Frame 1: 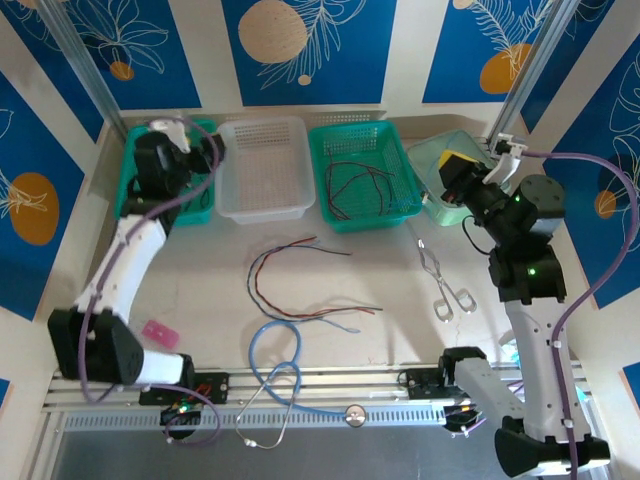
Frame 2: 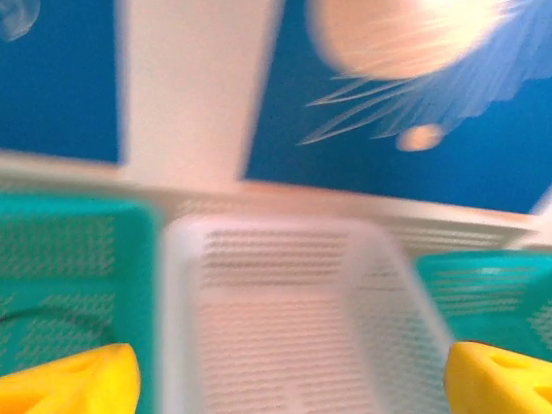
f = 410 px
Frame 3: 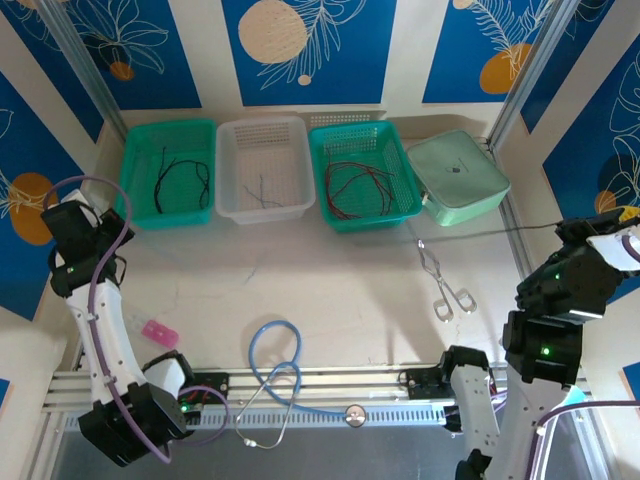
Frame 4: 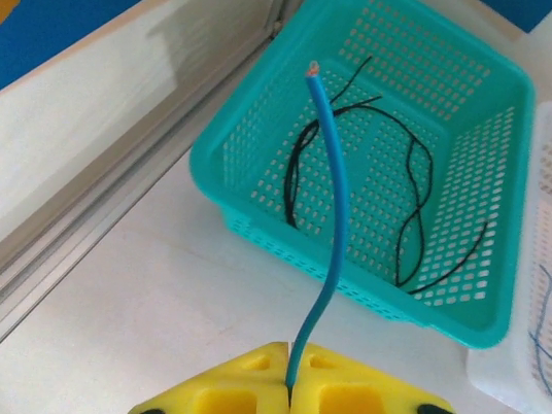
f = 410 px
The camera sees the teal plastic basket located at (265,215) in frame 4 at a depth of 10.8 inches.
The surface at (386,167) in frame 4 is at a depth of 18.2 inches.
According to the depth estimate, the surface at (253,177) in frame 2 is 18.2 inches from the camera.
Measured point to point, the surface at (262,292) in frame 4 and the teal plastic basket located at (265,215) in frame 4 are 4.2 inches apart.
